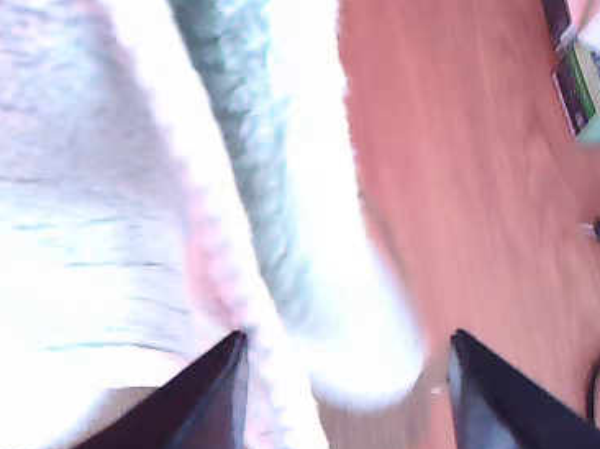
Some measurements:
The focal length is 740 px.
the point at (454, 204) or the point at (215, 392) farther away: the point at (454, 204)
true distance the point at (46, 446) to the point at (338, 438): 120 mm
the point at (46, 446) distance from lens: 303 mm
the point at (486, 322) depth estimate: 364 mm
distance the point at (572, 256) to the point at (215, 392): 322 mm
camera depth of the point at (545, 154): 414 mm
